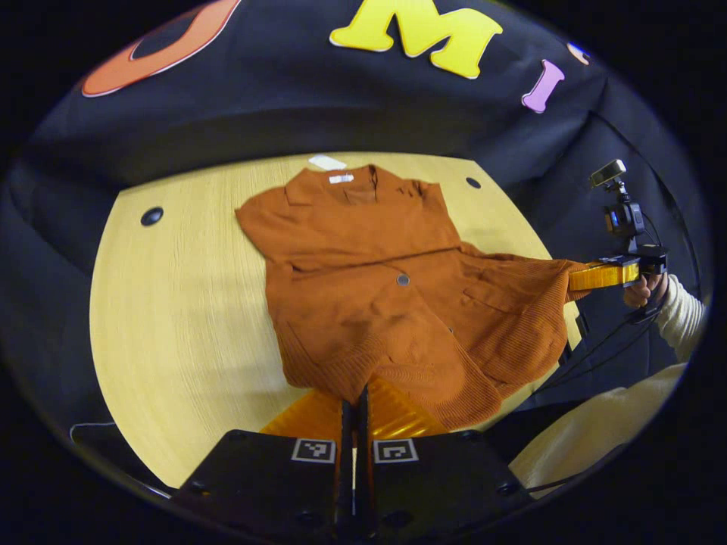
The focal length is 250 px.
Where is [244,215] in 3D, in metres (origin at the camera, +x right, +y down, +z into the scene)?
(-0.211, -0.116, 0.382)

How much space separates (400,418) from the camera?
8.5 cm

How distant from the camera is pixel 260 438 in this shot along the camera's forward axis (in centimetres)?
6.1

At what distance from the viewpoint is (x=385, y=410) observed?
0.09 meters

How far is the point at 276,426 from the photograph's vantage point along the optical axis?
0.08 m

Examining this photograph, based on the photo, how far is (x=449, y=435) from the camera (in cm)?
6.3

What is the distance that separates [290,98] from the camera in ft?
1.03

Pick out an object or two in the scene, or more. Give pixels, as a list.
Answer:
- cream sleeve [680,317]
- rust-orange garment [378,288]

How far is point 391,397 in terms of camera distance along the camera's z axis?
105mm

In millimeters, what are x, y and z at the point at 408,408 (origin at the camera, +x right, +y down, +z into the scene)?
(21, 71, 94)

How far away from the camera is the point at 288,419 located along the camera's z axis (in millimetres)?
84
